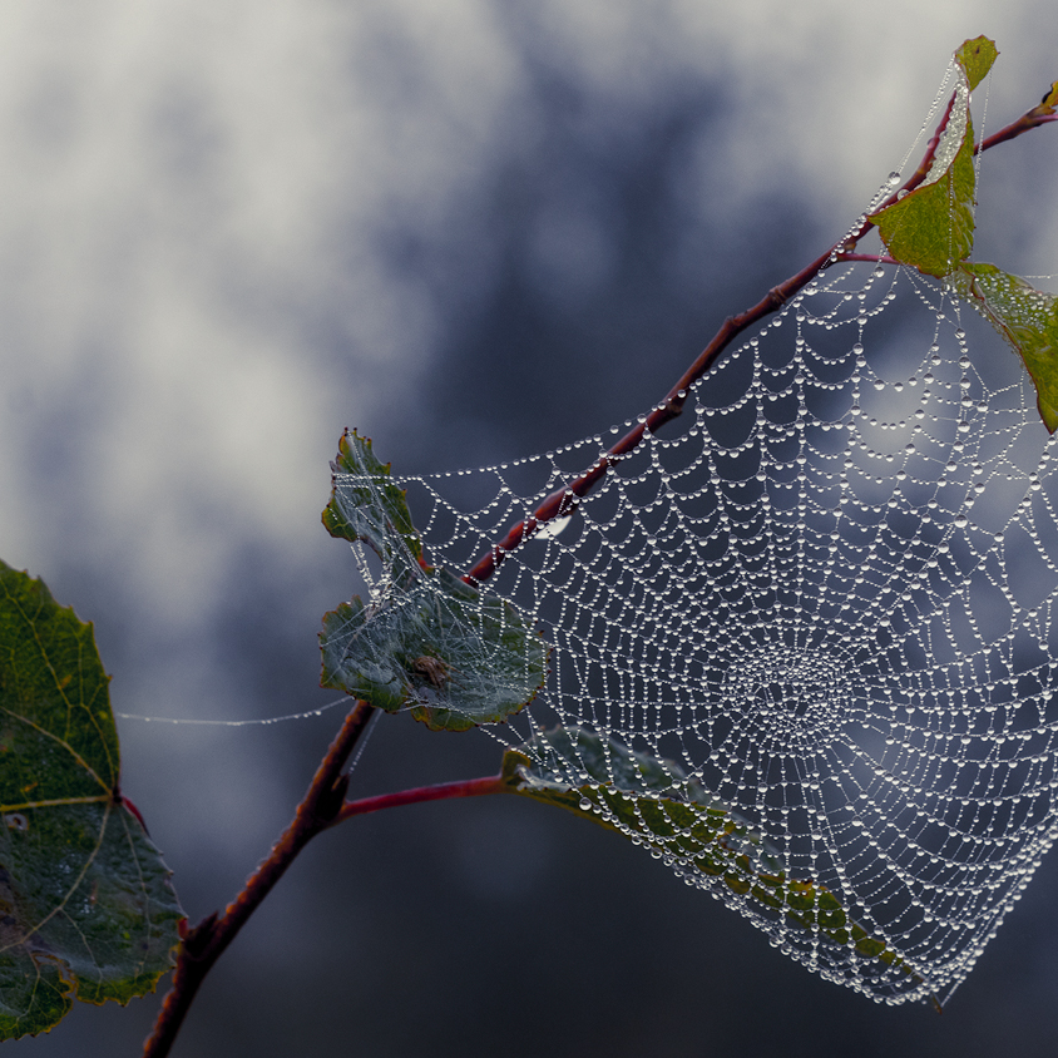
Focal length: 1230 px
The small leaf near web at (x=682, y=829) appears at a camera distance of 15.9 cm.
The true length of the small leaf near web at (x=682, y=829), not its pixel size, is 6.0 cm.
From the viewpoint of this photo, the reddish-brown stem at (x=723, y=341) is 12.8 cm away.
